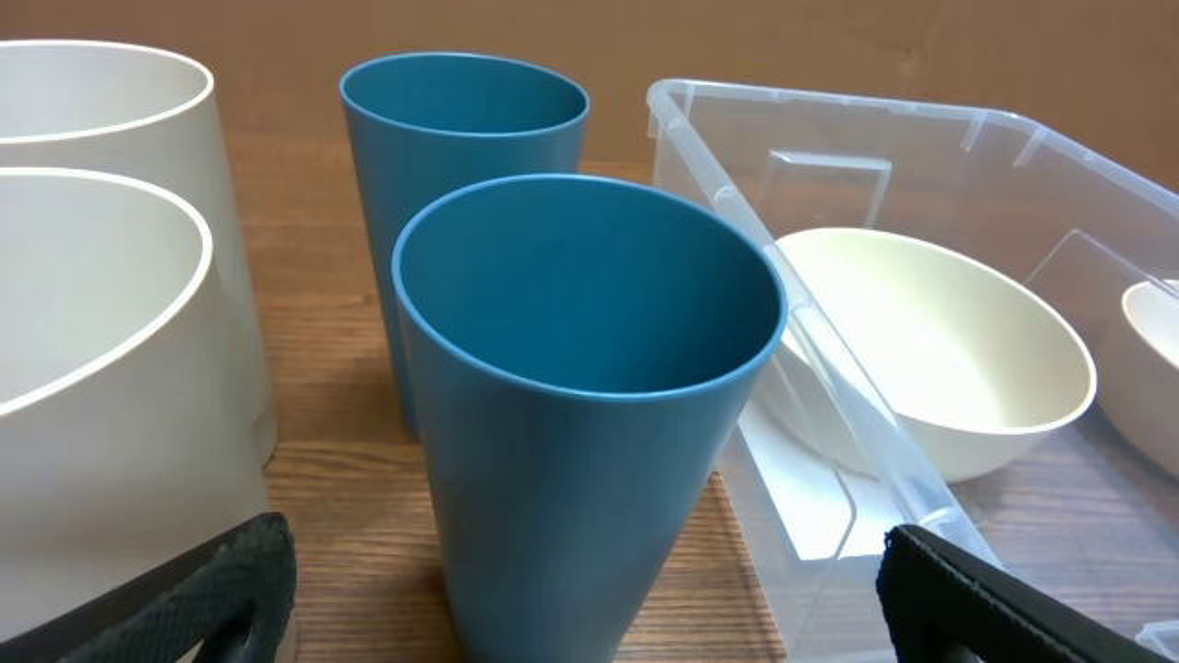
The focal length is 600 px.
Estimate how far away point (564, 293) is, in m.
0.195
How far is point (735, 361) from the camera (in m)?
0.168
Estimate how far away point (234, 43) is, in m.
0.510
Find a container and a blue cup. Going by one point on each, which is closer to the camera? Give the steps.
Container: pixel (964, 177), depth ~ 42.9 cm
Blue cup: pixel (592, 301), depth ~ 19.8 cm
Comparison: 19.8 < 42.9
Closer to the camera: blue cup
